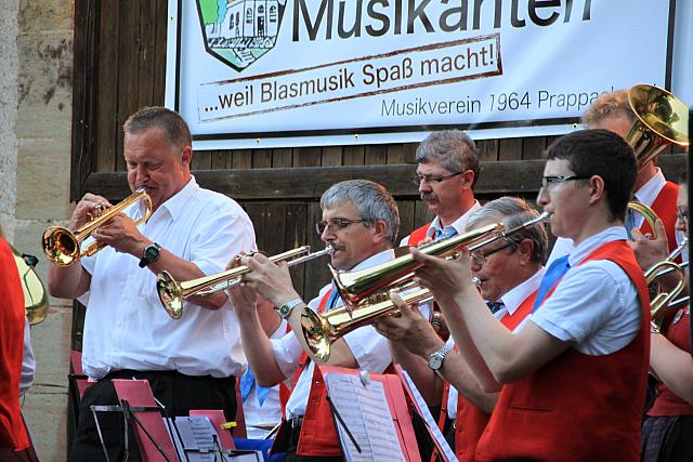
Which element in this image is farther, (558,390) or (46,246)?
(46,246)

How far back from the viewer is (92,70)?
13.0 meters

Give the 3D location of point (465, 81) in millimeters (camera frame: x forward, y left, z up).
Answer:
(10537, -664, 836)

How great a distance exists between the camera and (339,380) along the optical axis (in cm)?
636

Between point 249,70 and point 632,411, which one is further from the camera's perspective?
point 249,70

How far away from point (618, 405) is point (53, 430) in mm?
8001

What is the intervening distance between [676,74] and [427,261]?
13.2 ft

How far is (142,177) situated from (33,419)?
461cm

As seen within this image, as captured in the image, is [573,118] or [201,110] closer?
[573,118]

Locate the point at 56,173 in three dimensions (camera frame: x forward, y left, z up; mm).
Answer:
(13176, 2027, 402)

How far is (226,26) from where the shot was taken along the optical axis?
12042 millimetres

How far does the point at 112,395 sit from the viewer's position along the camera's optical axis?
27.3 feet

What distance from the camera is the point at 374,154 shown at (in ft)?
36.5

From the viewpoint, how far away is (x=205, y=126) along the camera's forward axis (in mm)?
12006

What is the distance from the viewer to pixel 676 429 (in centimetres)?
689

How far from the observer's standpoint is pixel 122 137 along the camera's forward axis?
12.8 metres

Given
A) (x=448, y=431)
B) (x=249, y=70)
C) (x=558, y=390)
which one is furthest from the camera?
(x=249, y=70)

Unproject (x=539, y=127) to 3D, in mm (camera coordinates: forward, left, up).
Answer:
(10135, -1040, 560)

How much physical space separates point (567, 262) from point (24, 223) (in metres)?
7.91

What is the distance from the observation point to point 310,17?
11.5 metres

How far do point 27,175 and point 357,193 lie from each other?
5.76 meters

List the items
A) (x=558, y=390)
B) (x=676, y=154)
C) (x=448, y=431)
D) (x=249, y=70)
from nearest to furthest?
(x=558, y=390) < (x=448, y=431) < (x=676, y=154) < (x=249, y=70)

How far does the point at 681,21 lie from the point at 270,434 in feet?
9.57
